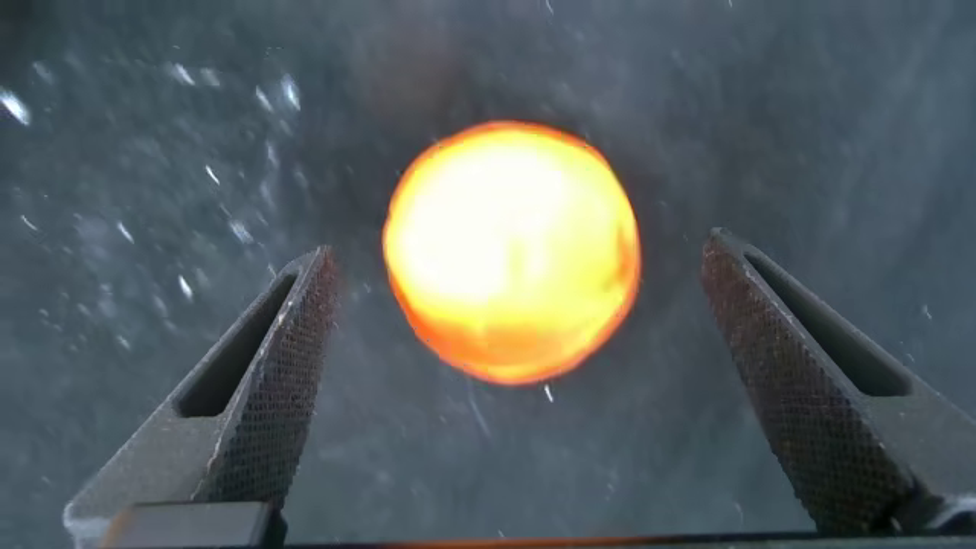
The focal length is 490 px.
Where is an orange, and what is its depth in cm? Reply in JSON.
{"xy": [511, 250], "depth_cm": 11.0}
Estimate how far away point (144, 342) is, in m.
0.175
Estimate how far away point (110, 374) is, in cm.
17.6
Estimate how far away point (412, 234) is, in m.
0.115
